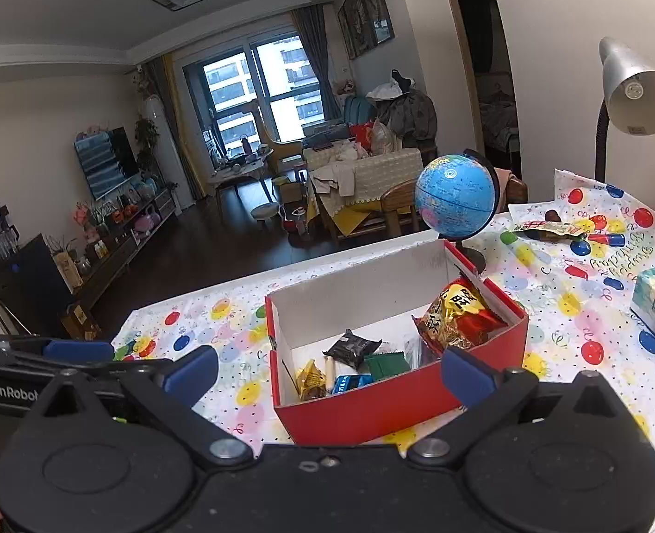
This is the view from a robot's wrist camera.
Q: Next, the distance between point column 309, row 119 and point column 513, row 399. Answer in meters. Leave out the unit.
A: 5.18
Q: How far off is point column 513, row 399 from whoever took this picture? Answer in meters. Leave out the unit.
A: 0.07
Q: camera to point column 309, row 119 distance pls
Answer in meters. Leave out the unit.
A: 4.75
Q: Please tell me the depth of point column 419, row 16 as seen from the camera. Answer in meters. Leave out the unit.
A: 1.68
